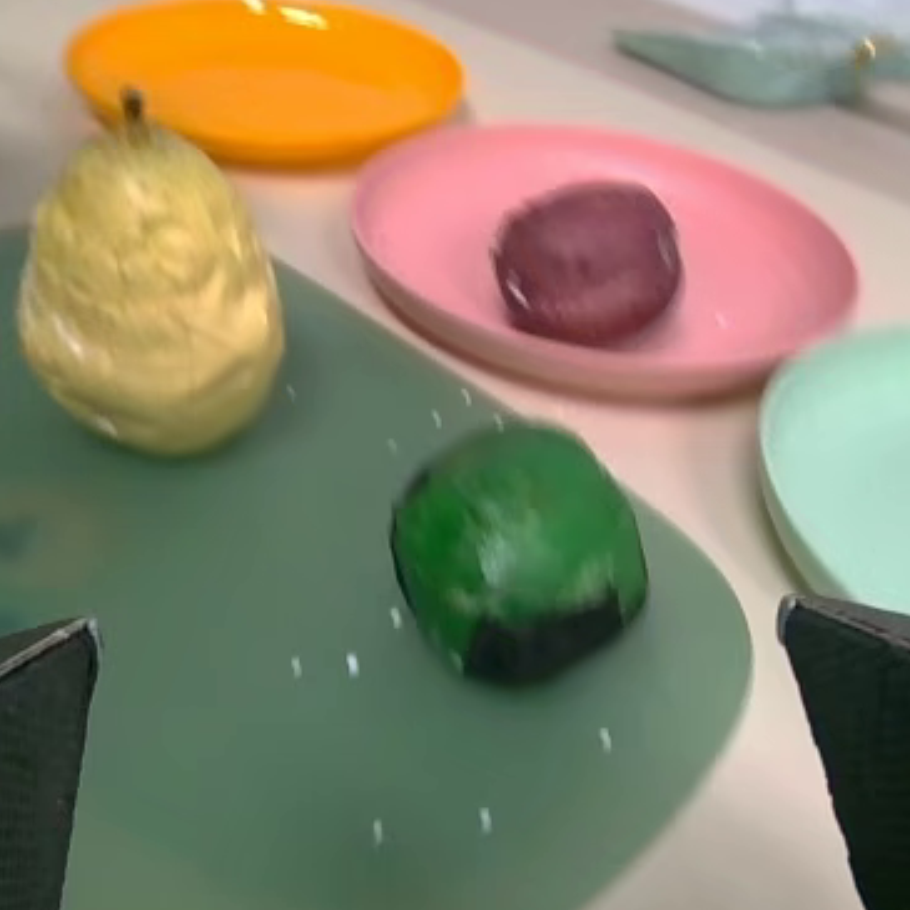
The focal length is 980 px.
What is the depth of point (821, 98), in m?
0.573
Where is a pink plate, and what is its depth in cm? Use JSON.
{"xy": [769, 275], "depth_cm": 37.5}
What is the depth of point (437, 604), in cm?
21.7
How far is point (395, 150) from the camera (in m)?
0.416
